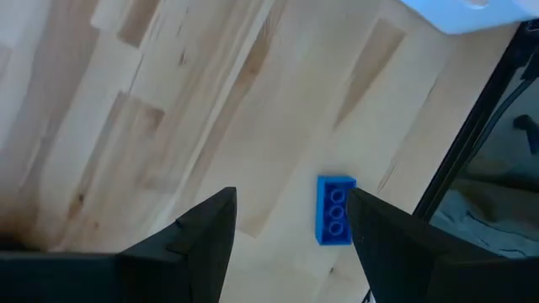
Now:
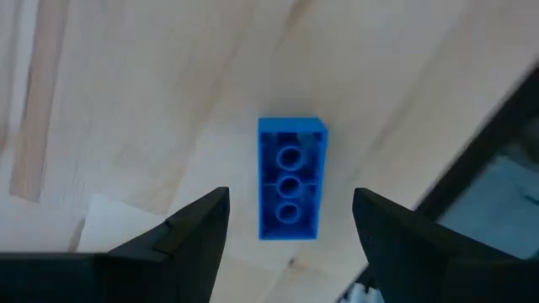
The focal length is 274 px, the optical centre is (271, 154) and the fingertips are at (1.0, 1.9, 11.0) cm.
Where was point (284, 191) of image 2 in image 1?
[334, 215]
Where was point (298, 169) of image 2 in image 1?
[341, 201]
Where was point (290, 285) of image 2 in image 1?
[330, 290]
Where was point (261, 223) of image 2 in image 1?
[321, 236]
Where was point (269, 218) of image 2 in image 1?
[325, 233]
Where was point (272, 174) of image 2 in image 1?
[327, 207]
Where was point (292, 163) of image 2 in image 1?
[338, 199]
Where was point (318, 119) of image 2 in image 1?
[350, 175]
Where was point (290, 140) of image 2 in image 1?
[339, 185]
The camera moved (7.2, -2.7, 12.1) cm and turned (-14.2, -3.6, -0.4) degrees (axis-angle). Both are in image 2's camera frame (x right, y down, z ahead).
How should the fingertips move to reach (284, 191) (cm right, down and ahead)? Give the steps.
Same point in image 1: (334, 215)
Lens distortion: small
Without the rotation = (334, 215) rotated by (14.2, 3.6, 0.4) degrees = (351, 147)
Shift in x = 351 - 284 = 67 px
Pixels from centre = 351 - 271 = 80 px
Depth = (focal length * move right - pixels from centre * move ahead) / shift = (274 * 7.2 - 80 * 12.1) / 67 = (1972.8 - 968) / 67 = 1004.8 / 67 = 15.0 cm
Right of the camera = (x - centre x) * depth / focal length = (284 - 271) * 15.0 / 274 = 0.7 cm
Down from the camera = (y - centre y) * depth / focal length = (191 - 154) * 15.0 / 274 = 2.0 cm
Offset = (right, down, depth) - fingertips = (0.7, 2.0, 15.0) - (1.0, 1.9, 11.0) = (-0.3, 0.1, 4.0) cm
Between the fingers? no
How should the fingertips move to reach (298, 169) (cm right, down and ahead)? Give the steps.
Same point in image 1: (341, 201)
Lens distortion: small
Without the rotation = (341, 201) rotated by (14.2, 3.6, 0.4) degrees = (359, 133)
Shift in x = 359 - 298 = 61 px
Pixels from centre = 359 - 271 = 88 px
Depth = (focal length * move right - pixels from centre * move ahead) / shift = (274 * 7.2 - 88 * 12.1) / 61 = (1972.8 - 1064.8) / 61 = 908 / 61 = 14.9 cm
Right of the camera = (x - centre x) * depth / focal length = (298 - 271) * 14.9 / 274 = 1.5 cm
Down from the camera = (y - centre y) * depth / focal length = (169 - 154) * 14.9 / 274 = 0.8 cm
Offset = (right, down, depth) - fingertips = (1.5, 0.8, 14.9) - (1.0, 1.9, 11.0) = (0.5, -1.1, 3.9) cm
Between the fingers? no
